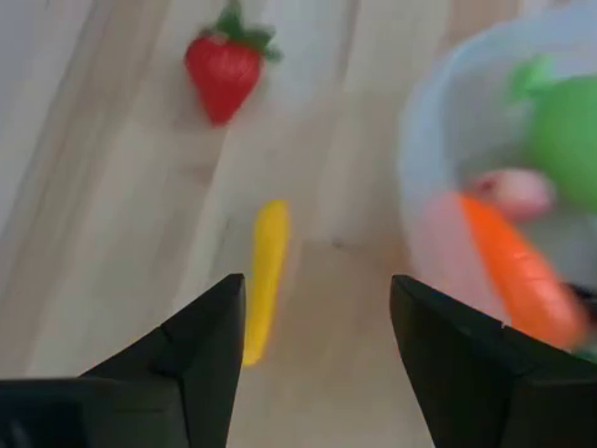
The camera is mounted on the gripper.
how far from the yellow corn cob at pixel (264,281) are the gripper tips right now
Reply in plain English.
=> approx 2.1 inches
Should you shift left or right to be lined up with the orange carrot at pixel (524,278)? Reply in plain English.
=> Easy: right.
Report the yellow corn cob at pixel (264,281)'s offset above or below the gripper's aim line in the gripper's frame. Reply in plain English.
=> You'd move 0.9 inches down.
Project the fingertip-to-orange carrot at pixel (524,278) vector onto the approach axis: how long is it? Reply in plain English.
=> Looks like 1.0 inches.
